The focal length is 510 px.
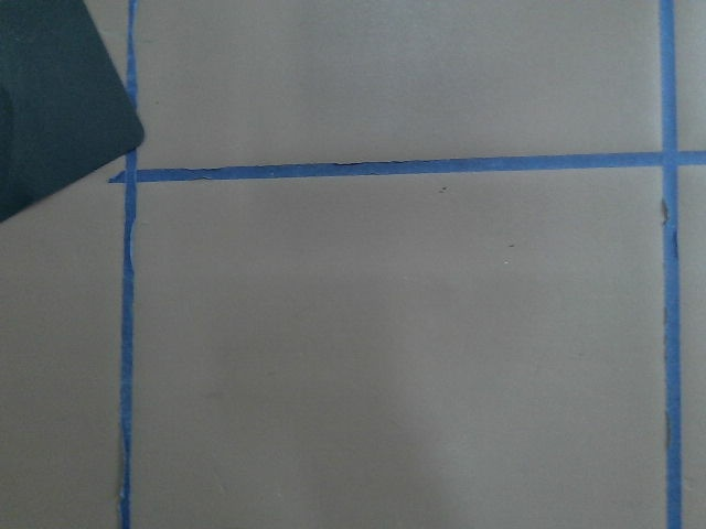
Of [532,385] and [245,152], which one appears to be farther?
[245,152]

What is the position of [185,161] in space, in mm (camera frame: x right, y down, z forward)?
(-132, -79, 399)

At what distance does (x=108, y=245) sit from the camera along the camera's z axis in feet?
1.323

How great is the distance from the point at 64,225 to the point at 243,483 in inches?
9.74

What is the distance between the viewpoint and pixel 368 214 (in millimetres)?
383

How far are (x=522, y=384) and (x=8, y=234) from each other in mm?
419

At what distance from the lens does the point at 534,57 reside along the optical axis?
14.73 inches

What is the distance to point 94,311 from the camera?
40.3 centimetres

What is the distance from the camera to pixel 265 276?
390 millimetres

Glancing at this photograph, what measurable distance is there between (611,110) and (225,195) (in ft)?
0.960

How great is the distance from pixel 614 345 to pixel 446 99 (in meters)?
0.216

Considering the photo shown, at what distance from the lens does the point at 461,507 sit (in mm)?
371

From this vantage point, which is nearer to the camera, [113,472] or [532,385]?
[532,385]

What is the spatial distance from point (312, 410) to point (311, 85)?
24.7 cm

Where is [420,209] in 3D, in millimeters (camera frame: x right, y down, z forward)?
(49, -39, 379)

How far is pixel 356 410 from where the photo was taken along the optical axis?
0.380m

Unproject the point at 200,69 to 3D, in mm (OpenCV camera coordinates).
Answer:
(-121, -152, 400)

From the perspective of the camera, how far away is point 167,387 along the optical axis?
39.5cm

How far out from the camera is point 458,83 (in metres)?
0.380

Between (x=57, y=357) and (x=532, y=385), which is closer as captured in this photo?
(x=532, y=385)

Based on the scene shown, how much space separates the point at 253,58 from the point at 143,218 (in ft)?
0.496
